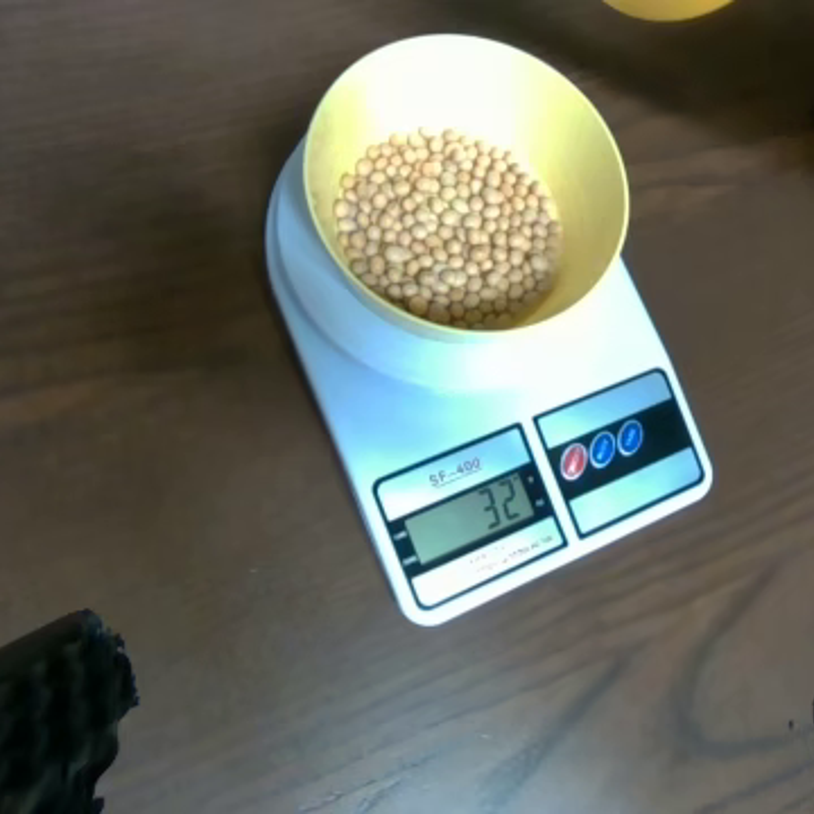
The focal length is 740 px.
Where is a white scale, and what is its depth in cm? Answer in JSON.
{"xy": [523, 451], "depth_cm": 30.6}
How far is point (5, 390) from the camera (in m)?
0.285
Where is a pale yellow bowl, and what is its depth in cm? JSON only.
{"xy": [446, 80], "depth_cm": 28.3}
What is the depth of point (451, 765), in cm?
29.0
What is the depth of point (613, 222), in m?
0.276
